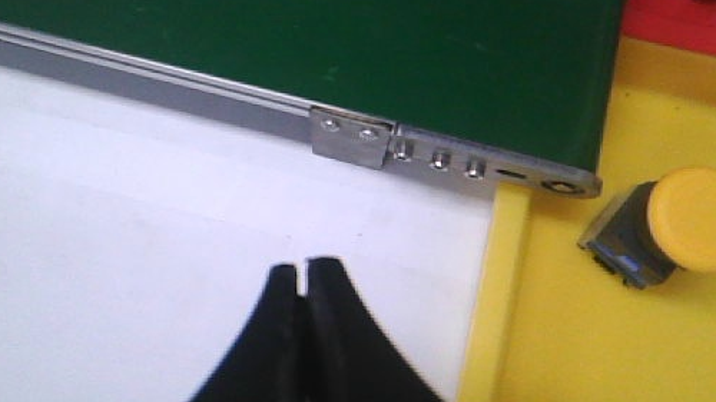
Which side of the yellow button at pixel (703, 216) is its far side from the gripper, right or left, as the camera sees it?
right
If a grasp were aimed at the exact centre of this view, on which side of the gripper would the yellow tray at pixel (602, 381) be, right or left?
right
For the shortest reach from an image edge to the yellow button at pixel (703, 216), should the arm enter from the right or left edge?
right
